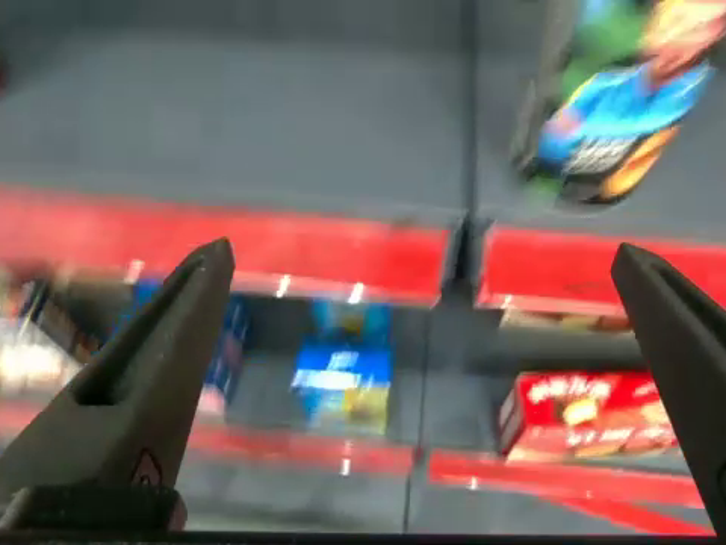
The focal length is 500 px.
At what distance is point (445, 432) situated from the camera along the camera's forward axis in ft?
1.943

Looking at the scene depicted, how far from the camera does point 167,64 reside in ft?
1.078

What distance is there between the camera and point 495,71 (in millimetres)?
327

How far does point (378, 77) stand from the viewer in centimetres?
32.2

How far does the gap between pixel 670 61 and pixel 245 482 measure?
2.933ft

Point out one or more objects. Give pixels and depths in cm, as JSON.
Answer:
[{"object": "blurred colourful package", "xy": [613, 91], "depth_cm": 20.3}]

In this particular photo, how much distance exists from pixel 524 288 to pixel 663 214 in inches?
3.23

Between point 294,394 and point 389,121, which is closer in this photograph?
point 389,121

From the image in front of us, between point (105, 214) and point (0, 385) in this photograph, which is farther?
point (0, 385)

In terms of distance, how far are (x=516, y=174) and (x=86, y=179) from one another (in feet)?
0.768

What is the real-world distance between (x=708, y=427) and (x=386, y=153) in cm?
22.5

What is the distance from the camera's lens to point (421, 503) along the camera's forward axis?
856 millimetres

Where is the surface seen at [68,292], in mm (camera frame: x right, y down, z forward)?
(-401, 28, 692)

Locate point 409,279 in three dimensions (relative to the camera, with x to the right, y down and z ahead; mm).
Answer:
(25, 4, 269)

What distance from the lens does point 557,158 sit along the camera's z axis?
0.794ft

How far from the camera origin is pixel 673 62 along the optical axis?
18.8cm

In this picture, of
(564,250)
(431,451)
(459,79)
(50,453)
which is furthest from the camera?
(431,451)

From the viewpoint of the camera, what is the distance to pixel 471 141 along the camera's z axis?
29.0cm
